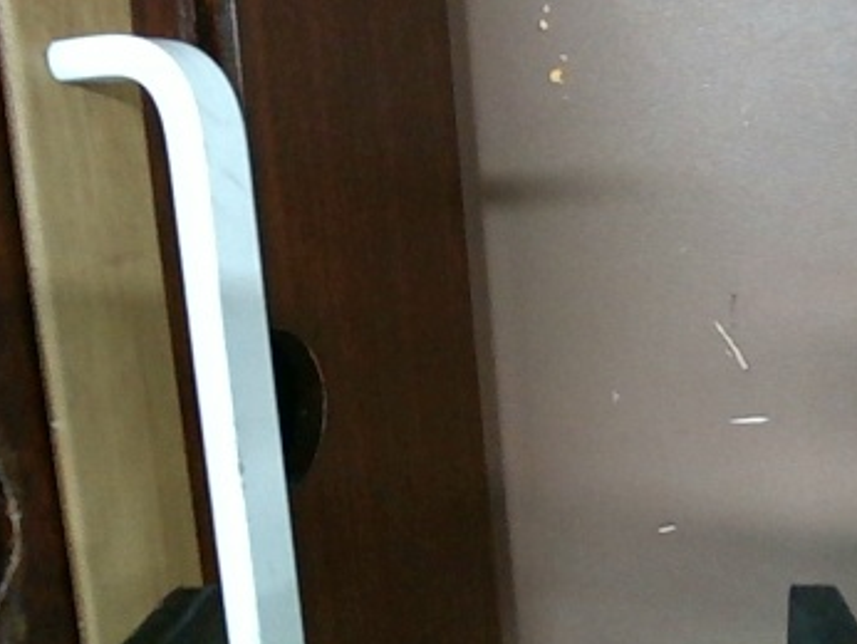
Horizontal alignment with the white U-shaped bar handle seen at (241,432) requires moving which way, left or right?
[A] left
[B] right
A
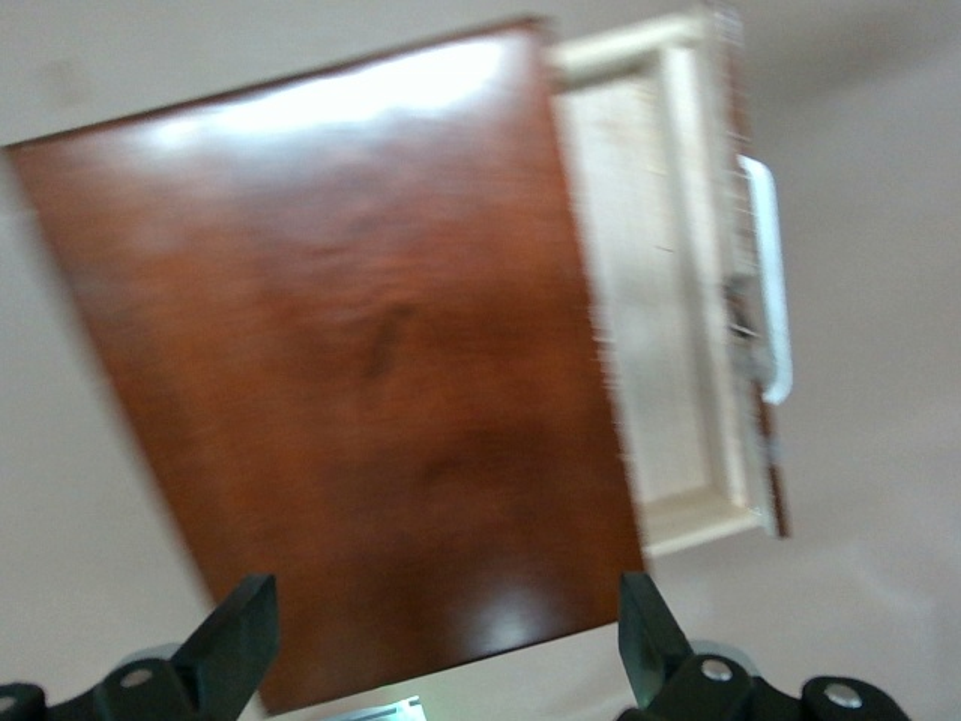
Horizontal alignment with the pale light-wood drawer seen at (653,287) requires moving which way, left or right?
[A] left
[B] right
B
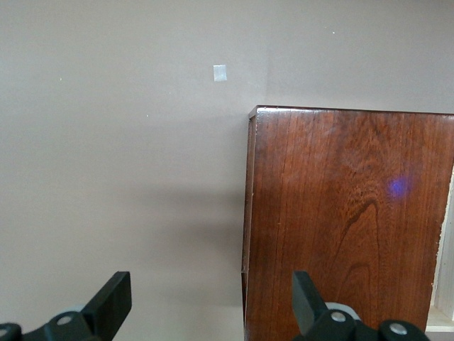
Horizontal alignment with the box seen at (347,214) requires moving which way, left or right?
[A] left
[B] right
B
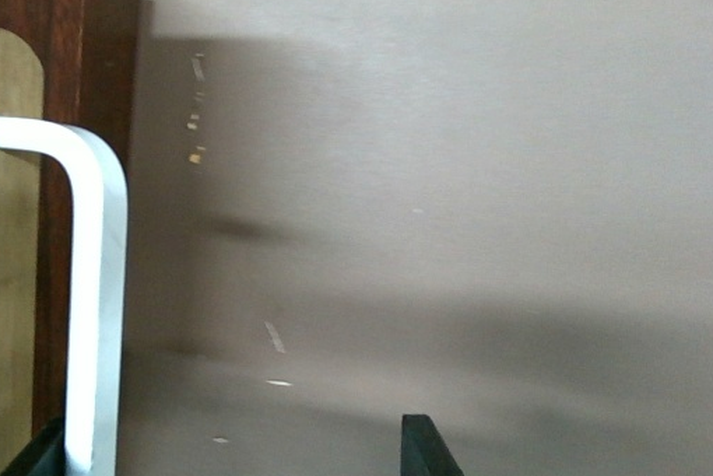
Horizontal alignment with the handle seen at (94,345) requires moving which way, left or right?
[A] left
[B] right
A
